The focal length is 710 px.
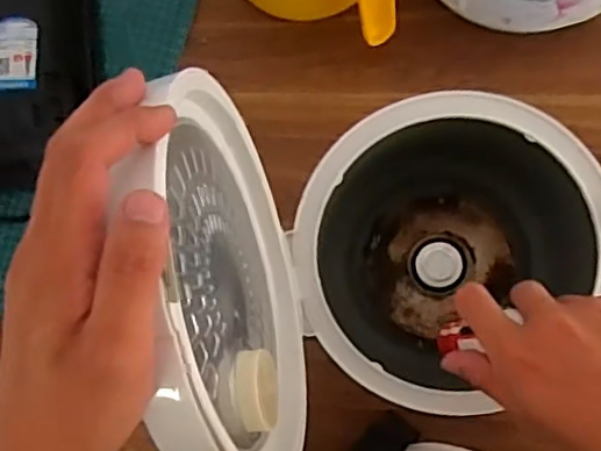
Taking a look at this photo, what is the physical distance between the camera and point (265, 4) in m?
0.669

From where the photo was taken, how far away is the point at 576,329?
0.352 meters

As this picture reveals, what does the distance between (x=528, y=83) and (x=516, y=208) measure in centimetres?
15.8

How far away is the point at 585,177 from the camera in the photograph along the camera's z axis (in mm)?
466

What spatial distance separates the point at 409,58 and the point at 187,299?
431 mm

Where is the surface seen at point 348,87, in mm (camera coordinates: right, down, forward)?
(42, -127, 680)

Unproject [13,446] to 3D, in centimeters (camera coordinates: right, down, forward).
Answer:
(-10.6, 8.2, 24.9)

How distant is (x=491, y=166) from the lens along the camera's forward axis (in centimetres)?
57.9

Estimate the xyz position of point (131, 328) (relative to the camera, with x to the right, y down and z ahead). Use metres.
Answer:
(-0.058, 0.035, 0.234)

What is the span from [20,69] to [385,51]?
1.088ft

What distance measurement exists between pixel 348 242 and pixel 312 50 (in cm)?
19.2

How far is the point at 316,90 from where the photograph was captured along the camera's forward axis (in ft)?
2.242

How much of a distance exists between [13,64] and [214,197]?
36.8 cm

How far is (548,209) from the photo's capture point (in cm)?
56.1

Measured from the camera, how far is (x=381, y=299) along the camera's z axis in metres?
0.568

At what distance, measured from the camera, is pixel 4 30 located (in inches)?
25.27

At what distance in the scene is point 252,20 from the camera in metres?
0.677
